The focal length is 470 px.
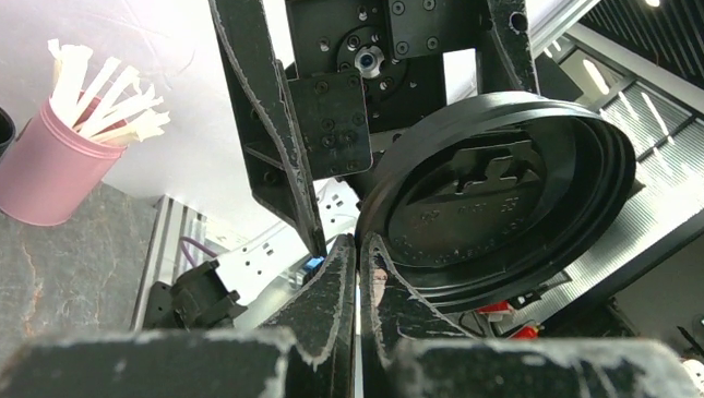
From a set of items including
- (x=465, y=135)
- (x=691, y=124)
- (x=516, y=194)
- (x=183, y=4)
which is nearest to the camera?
(x=465, y=135)

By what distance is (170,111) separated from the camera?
770 mm

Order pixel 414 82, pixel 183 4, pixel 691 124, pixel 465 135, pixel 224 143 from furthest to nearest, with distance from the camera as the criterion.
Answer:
pixel 691 124, pixel 224 143, pixel 183 4, pixel 414 82, pixel 465 135

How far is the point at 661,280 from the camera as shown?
3.833 m

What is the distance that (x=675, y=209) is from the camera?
390.0 centimetres

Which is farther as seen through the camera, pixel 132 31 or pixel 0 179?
pixel 132 31

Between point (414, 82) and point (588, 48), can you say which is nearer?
point (414, 82)

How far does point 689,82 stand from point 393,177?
16.560 feet

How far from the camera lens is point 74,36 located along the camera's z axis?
0.675 metres

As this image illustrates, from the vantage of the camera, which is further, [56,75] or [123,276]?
[123,276]

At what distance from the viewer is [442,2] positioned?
216 millimetres

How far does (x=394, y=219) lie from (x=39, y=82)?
29.59 inches

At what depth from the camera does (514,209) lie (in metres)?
0.174

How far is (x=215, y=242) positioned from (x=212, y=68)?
0.321 m

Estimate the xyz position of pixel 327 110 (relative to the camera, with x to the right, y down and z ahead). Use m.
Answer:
(-0.011, -0.042, 0.225)

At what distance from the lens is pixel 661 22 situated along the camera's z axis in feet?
12.095

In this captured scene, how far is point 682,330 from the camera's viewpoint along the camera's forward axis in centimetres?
367.3

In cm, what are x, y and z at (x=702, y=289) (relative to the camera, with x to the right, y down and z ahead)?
(278.5, 71.9, 367.1)

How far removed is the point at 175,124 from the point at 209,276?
0.324m

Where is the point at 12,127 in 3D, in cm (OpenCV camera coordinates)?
(-36.8, -7.9, 51.5)

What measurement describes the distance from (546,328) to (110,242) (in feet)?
13.678

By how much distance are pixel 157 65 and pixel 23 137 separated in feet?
0.715

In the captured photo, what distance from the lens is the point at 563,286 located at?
4.192 metres
